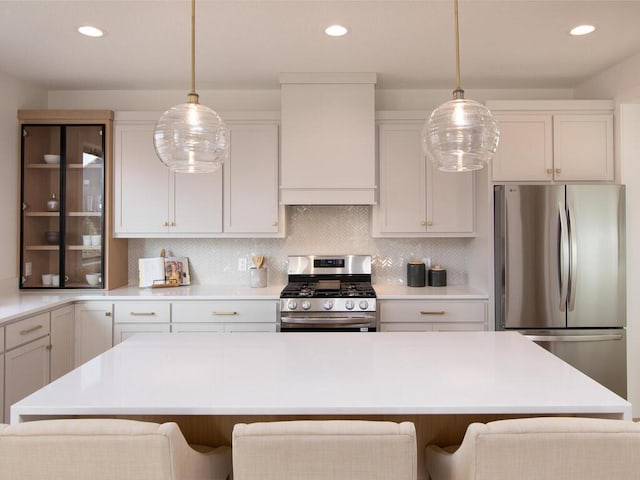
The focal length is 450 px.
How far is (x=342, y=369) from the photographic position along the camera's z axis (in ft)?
5.25

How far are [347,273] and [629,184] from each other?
2.18 metres

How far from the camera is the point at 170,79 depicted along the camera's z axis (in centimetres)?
354

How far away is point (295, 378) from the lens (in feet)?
4.93

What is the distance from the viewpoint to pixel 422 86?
3.70 metres

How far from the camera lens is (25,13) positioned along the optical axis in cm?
246

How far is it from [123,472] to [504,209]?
279cm

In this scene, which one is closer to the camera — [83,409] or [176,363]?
[83,409]

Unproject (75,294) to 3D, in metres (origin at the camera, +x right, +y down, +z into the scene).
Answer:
(-1.85, 0.41, 3.41)

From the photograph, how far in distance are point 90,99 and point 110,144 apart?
616mm

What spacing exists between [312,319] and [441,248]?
4.65 ft

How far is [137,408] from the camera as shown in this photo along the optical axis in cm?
127

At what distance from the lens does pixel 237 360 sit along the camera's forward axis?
1.72 m

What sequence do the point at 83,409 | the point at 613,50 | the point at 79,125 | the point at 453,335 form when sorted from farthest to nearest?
the point at 79,125 > the point at 613,50 > the point at 453,335 > the point at 83,409

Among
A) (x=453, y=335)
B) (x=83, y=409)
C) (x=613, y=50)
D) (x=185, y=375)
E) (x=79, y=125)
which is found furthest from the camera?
(x=79, y=125)

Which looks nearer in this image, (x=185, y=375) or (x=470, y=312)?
(x=185, y=375)

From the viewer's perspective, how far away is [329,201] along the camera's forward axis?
3.43 m

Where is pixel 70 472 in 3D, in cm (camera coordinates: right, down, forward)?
(-58, 54, 105)

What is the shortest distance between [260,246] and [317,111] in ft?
4.09

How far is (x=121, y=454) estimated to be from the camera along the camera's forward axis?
3.41ft

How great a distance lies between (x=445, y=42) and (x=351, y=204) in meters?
1.28

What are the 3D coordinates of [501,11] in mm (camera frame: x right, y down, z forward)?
(990, -1246, 2455)

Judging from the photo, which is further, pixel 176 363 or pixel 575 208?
pixel 575 208
